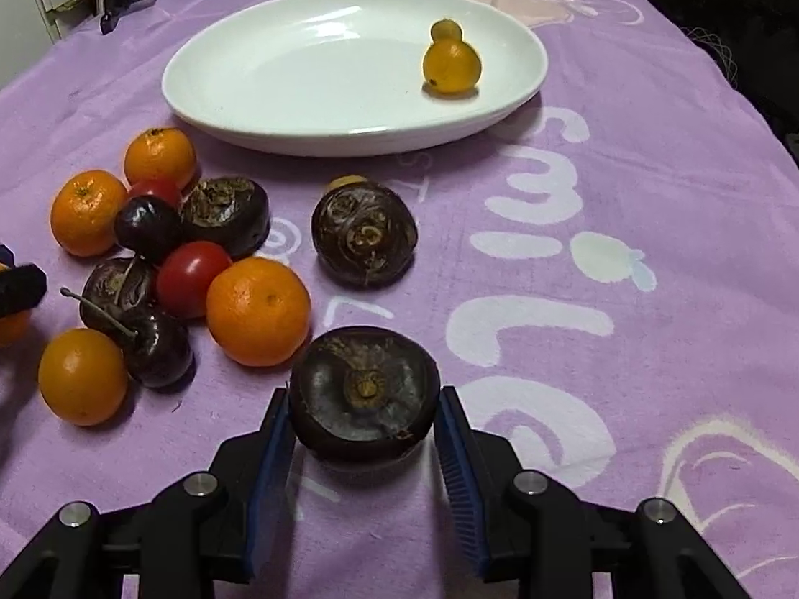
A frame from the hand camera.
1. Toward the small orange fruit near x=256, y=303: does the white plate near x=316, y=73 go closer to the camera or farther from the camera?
closer
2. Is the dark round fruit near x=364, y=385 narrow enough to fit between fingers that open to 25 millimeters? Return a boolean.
False
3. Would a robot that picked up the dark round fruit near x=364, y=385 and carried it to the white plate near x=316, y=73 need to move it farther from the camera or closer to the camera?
farther
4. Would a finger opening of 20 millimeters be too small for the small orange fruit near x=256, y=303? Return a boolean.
True
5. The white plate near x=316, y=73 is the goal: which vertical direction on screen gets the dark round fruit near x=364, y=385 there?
up
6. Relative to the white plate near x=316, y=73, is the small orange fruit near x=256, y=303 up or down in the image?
down
